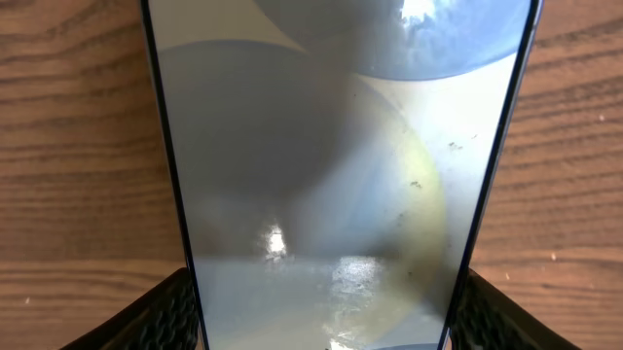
3.4 centimeters — is point (307, 155) closer than that to the camera?
no
i need the depth for point (529, 194)
Measure in centimetres.
11.8 centimeters
Tell me how far into the scene point (568, 56) sits, measured from the camera. Measure in centimetres.
9.8 centimeters
I need to know which of point (332, 150) and point (425, 325) is farther from the camera.
point (425, 325)
Give the depth of point (586, 136) relative to the camera. Measure in centimetres.
10.8 centimeters
What distance is point (207, 16) from the camera at? Measure in centimetres.
5.9 centimeters
